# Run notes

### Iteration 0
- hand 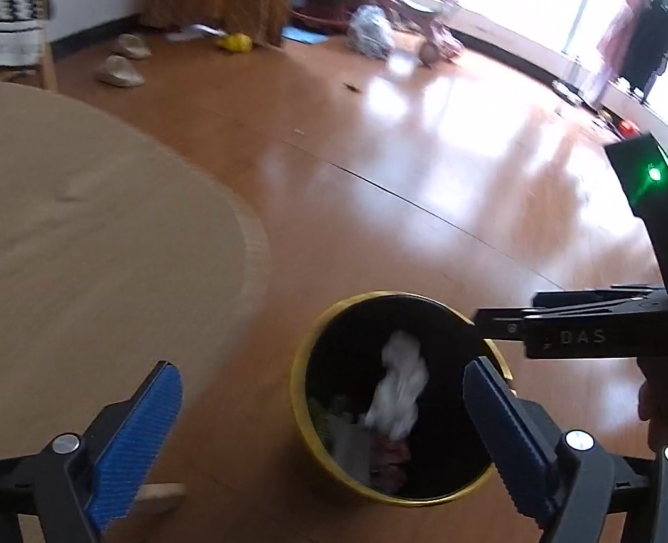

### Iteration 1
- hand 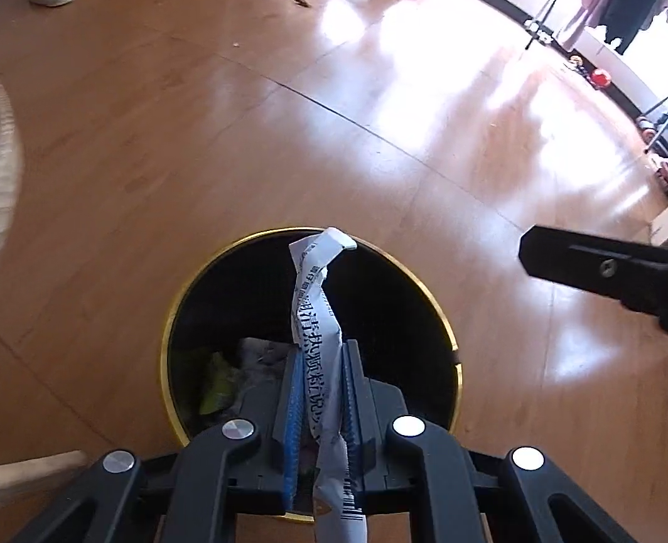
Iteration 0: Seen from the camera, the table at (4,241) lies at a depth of 0.169 metres.
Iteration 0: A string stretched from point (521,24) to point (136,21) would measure 2.611 metres.
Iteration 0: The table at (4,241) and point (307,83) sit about 1.439 metres from each other.
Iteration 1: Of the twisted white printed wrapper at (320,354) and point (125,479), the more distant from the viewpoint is the twisted white printed wrapper at (320,354).
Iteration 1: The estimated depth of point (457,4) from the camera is 1.869 metres.
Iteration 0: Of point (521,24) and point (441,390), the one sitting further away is point (521,24).
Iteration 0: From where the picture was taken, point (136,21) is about 1.601 metres away.
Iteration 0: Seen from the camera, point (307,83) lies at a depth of 1.407 metres.
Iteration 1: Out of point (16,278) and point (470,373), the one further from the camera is point (470,373).
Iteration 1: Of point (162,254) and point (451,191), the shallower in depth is point (162,254).
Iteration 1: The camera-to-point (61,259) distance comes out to 0.503 metres.
